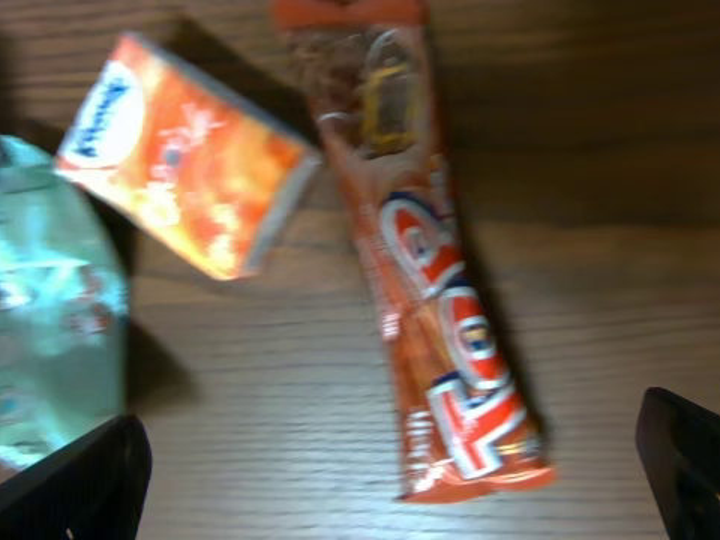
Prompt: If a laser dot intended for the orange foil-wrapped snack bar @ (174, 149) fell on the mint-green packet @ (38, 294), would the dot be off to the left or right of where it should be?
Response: left

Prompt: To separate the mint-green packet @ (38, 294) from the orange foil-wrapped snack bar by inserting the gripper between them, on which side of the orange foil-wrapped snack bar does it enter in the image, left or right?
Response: left

